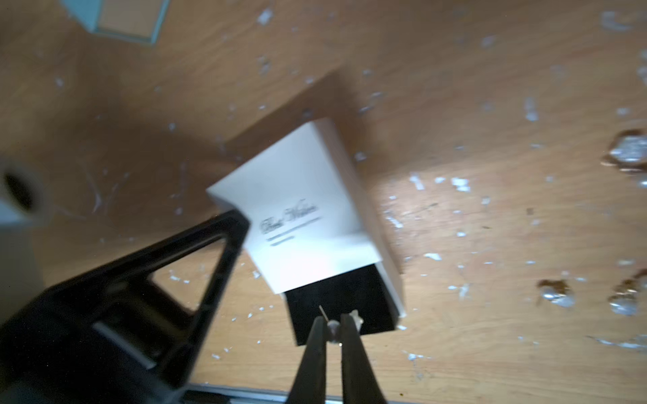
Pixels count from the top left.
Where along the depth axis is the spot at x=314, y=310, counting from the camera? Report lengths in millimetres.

147 mm

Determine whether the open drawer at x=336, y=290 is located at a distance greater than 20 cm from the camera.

nope

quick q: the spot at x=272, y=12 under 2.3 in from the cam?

nope

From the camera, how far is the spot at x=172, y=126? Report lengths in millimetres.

169 mm

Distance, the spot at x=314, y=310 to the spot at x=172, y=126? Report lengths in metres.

0.161 m

